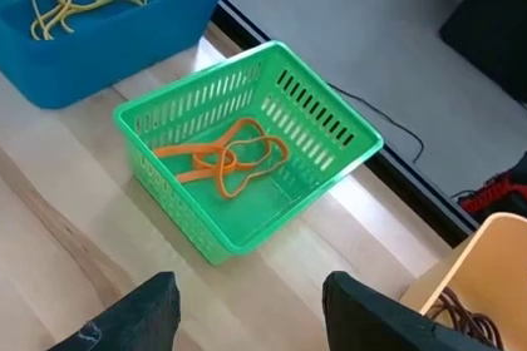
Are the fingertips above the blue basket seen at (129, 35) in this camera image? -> No.
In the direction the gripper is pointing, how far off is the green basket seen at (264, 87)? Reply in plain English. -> Counting only the direction the gripper points, the green basket seen at (264, 87) is ahead of the jaw tips by 24.3 cm.
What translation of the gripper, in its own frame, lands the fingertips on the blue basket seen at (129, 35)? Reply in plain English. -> The fingertips will meet the blue basket seen at (129, 35) after a gripper-frame move of 7.2 cm left, 7.7 cm up and 21.2 cm forward.
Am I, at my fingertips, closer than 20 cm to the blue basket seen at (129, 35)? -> no
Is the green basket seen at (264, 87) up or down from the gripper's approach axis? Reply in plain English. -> In gripper coordinates, pointing straight at the green basket seen at (264, 87) requires the gripper to move up.
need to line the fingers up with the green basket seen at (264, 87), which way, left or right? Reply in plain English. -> In this image, the green basket seen at (264, 87) sits on the gripper's right.
